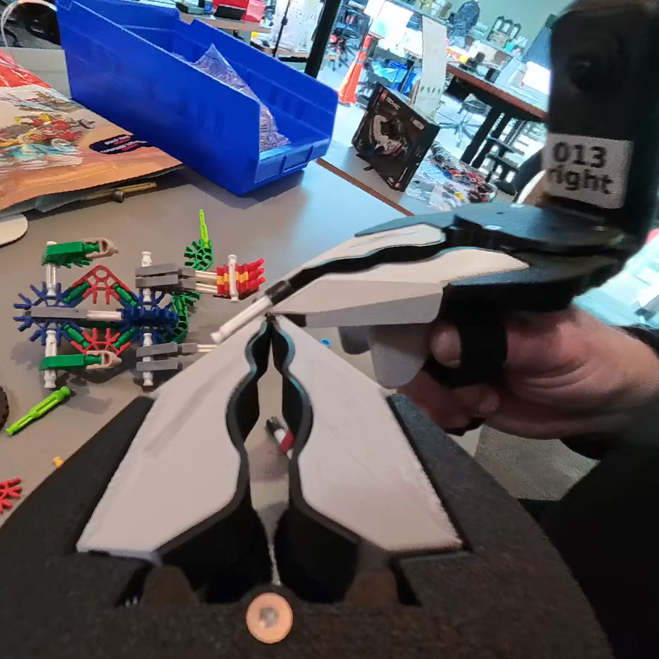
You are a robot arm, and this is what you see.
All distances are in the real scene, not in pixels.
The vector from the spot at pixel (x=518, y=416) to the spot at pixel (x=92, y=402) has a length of 244 millimetres.
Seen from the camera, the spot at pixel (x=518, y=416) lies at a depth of 237 millimetres.
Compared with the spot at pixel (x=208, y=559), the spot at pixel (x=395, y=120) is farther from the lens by 1700 millimetres.
